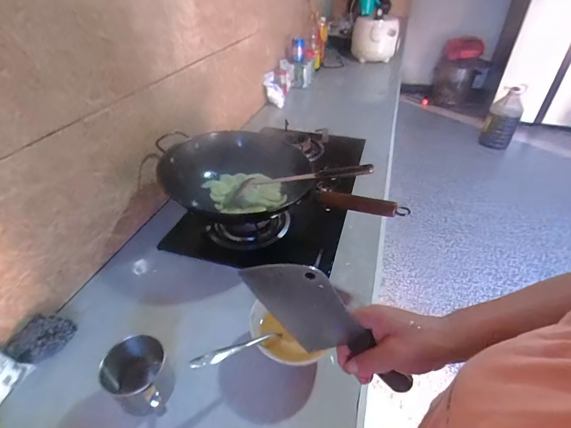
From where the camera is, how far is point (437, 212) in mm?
2096

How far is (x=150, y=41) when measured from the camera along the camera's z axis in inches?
30.53

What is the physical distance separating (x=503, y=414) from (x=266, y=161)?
69.6 cm

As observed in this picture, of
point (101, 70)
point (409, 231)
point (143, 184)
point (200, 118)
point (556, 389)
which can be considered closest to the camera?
point (556, 389)

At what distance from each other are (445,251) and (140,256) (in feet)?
5.36

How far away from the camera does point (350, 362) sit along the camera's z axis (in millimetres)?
325

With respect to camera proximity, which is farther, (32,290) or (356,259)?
(356,259)

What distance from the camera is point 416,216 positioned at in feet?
6.69

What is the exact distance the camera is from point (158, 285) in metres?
0.69

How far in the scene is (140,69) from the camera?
2.508 feet

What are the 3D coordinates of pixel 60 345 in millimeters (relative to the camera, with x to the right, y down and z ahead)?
(-395, 232, 565)

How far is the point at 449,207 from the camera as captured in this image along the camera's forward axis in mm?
2155

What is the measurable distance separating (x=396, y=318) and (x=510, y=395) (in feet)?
0.39

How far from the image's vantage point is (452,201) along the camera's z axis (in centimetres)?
227.0

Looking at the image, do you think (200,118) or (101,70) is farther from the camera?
(200,118)

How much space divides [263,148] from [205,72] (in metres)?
0.41

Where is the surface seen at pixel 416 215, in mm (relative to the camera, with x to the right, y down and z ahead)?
(830, 7, 2045)

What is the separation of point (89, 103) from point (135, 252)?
33.8 centimetres

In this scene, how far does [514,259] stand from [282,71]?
5.279 feet

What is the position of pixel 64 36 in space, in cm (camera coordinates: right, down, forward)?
(-39.1, -31.4, 57.0)

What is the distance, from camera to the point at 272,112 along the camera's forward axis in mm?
1553

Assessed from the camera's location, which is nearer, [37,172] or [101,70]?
[37,172]

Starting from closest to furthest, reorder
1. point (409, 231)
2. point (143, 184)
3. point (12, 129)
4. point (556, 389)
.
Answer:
1. point (556, 389)
2. point (12, 129)
3. point (143, 184)
4. point (409, 231)
